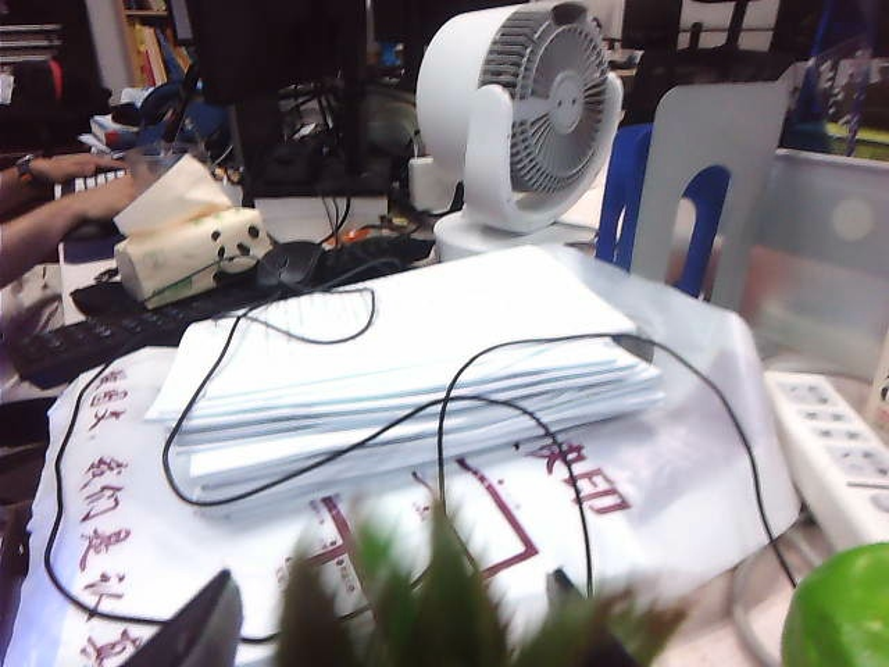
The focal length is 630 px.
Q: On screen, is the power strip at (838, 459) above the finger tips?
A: Yes.
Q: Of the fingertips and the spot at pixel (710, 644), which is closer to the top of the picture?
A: The fingertips.
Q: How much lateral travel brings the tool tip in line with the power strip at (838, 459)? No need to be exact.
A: 24 cm to the right.
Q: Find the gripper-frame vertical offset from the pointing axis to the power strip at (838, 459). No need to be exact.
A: 19 cm down.
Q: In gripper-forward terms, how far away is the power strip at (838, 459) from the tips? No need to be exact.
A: About 23 cm.
